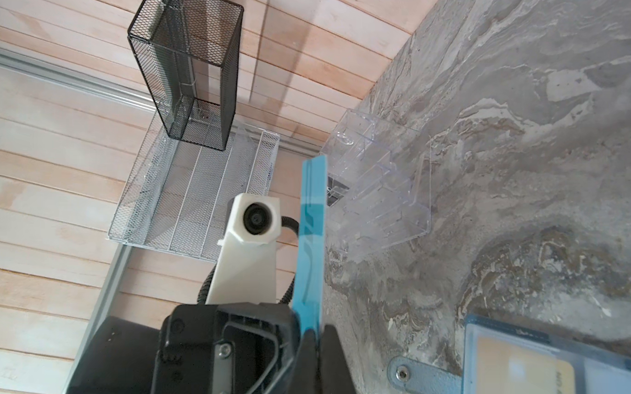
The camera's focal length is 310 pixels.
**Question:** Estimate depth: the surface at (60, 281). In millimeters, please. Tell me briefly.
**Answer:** The surface at (60, 281) has a depth from the camera of 725 millimeters.

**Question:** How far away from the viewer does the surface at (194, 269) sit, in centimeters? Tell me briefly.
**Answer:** The surface at (194, 269) sits 79.2 centimeters from the camera.

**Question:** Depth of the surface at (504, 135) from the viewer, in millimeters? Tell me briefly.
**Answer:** The z-distance from the camera to the surface at (504, 135) is 232 millimeters.

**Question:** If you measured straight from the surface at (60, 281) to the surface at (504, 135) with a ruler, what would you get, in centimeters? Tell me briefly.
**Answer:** The 3D distance between the surface at (60, 281) and the surface at (504, 135) comes to 90.7 centimeters.

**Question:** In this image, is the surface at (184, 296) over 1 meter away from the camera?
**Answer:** no

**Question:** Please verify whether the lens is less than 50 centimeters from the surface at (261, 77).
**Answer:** no

